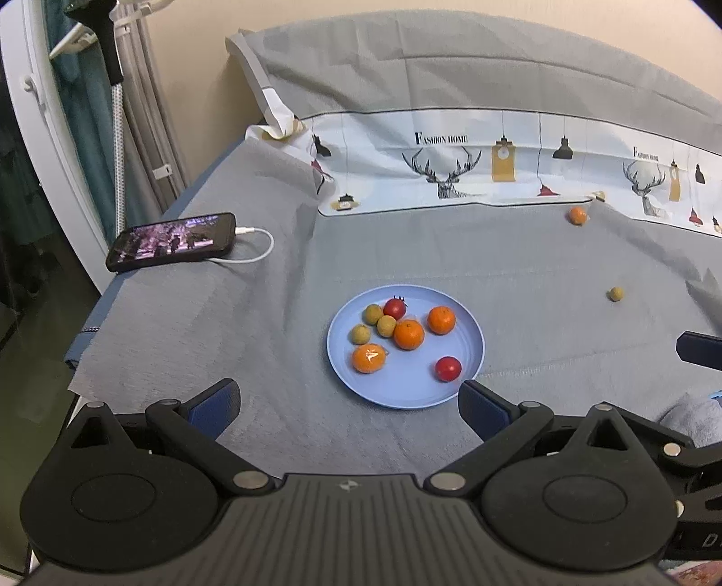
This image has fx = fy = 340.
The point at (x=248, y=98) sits 82.8 cm from the camera.
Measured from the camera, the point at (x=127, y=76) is 51.0 cm away.
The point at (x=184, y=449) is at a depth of 6.8 cm.
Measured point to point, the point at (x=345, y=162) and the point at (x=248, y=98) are 41.7 cm apart.
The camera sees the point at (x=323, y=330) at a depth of 45.6 cm.
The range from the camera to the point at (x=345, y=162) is 72.0 cm.
